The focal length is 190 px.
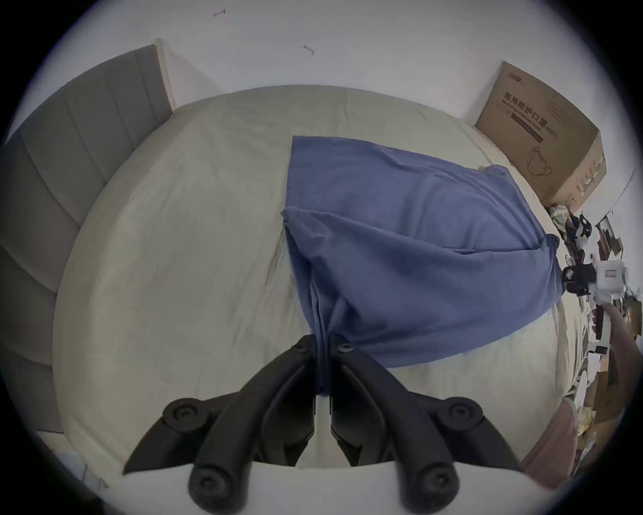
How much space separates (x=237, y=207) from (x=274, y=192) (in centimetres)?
5.0

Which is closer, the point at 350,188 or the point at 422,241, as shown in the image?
the point at 422,241

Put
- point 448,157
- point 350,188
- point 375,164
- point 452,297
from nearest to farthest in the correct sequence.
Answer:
point 452,297 → point 350,188 → point 375,164 → point 448,157

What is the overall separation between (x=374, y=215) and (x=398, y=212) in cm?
3.6

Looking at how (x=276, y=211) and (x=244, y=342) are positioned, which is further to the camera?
(x=276, y=211)

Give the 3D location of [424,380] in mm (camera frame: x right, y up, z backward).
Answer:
(99, -118, -142)

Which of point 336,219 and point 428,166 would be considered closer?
point 336,219

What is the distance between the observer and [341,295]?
16.5 cm

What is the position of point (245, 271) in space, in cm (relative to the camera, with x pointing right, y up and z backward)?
(-7.4, -1.2, -17.6)

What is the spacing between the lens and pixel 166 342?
0.439 feet

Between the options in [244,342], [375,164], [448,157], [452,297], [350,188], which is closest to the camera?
[244,342]

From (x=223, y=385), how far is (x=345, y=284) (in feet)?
0.47

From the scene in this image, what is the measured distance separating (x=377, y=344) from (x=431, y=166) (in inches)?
12.84

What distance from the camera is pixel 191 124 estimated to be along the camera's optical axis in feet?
1.17

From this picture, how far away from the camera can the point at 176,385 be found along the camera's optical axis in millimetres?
117

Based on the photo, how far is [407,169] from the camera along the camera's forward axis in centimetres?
27.7

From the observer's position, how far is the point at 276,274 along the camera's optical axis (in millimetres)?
177

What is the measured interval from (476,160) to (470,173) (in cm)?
16.5

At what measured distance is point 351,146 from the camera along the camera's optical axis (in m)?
0.30

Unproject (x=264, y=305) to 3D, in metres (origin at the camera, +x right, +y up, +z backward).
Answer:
(-0.051, -0.042, -0.163)

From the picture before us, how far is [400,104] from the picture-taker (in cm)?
51.7

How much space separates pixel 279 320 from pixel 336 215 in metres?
0.12

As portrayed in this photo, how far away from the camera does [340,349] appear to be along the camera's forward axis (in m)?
0.09
